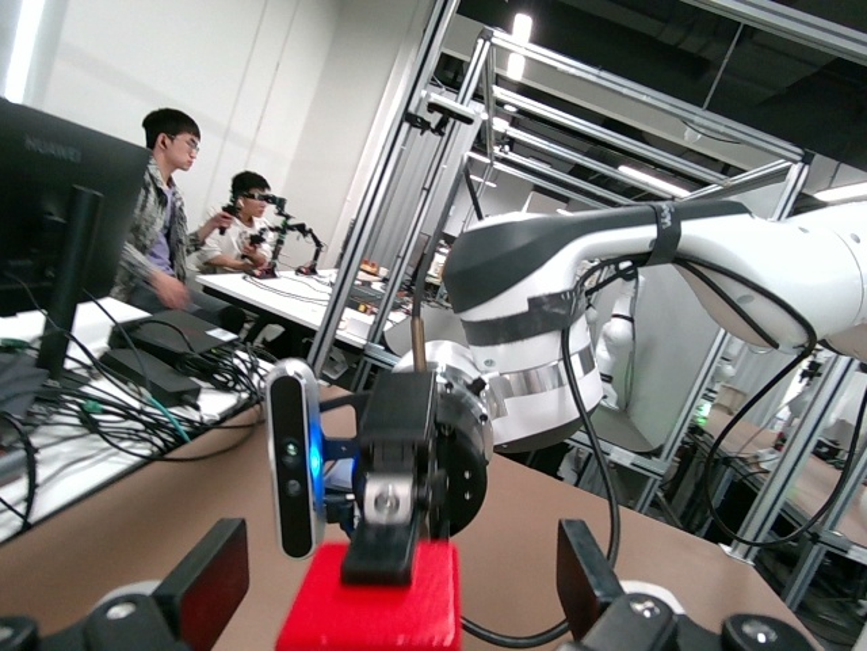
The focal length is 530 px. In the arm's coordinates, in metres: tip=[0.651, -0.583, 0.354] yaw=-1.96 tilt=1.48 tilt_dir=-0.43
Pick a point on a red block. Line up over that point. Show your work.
Red block: at (332, 616)
Where the gripper would land: (362, 636)
Error right in the image ≈ -0.011 m
Error up in the image ≈ 0.008 m
Image right, in the arm's axes = (cos(yaw), sin(yaw)) = (cos(-1.96), sin(-1.96)) = (-0.379, -0.925)
Image up, in the arm's axes = (-sin(yaw), cos(yaw)) = (0.925, -0.379)
Move = error right × image right + error up × image up = -0.011 × (-0.379, -0.925) + 0.008 × (0.925, -0.379) = (0.012, 0.007) m
Goal = tip + move = (0.651, -0.583) + (0.012, 0.007) = (0.663, -0.576) m
Distance to move = √(0.012² + 0.007²) = 0.014 m
Lined up already (within 0.02 m)? 0.014 < 0.02, so yes
